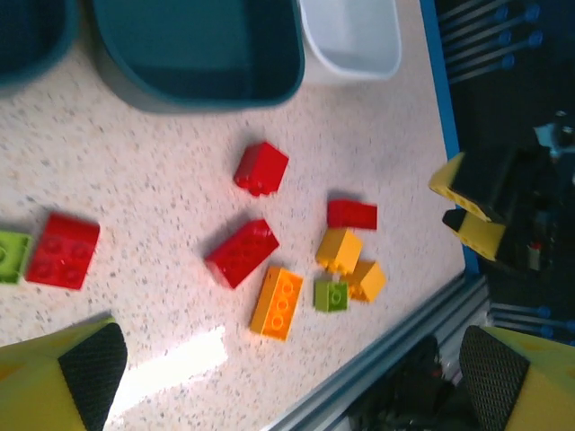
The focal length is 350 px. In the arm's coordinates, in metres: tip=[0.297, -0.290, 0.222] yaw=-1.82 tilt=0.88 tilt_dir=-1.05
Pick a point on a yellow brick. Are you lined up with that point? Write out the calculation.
Yellow brick: pixel (340, 247)
Spot straight below the gripper: (103, 282)
Error right in the image: about 0.218 m
Error up in the image: about 0.027 m
Image right, in the arm's axes = (cos(yaw), sin(yaw)) = (cos(-1.82), sin(-1.82)) = (-0.247, -0.969)
Image up, in the arm's axes = (-sin(yaw), cos(yaw)) = (0.969, -0.247)
Move = error right * image right + error up * image up = 0.218 * (-0.247, -0.969) + 0.027 * (0.969, -0.247) = (-0.028, -0.218) m
New position = tip + move = (0.297, -0.290) + (-0.028, -0.218) = (0.269, -0.508) m
Distance to move = sqrt((-0.028)^2 + (-0.218)^2) = 0.220 m
Lined up (within 0.02 m)? 0.220 >= 0.02, so no
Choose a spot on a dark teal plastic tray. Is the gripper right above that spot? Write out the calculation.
Dark teal plastic tray: pixel (172, 56)
Spot straight below the gripper: (103, 282)
Error right in the image: about 0.041 m
Error up in the image: about 0.186 m
Image right, in the arm's axes = (cos(yaw), sin(yaw)) = (cos(-1.82), sin(-1.82)) = (-0.247, -0.969)
Image up, in the arm's axes = (-sin(yaw), cos(yaw)) = (0.969, -0.247)
Move = error right * image right + error up * image up = 0.041 * (-0.247, -0.969) + 0.186 * (0.969, -0.247) = (0.170, -0.086) m
New position = tip + move = (0.297, -0.290) + (0.170, -0.086) = (0.467, -0.376) m
Distance to move = sqrt(0.170^2 + (-0.086)^2) = 0.191 m
Lined up (within 0.02 m)? 0.191 >= 0.02, so no
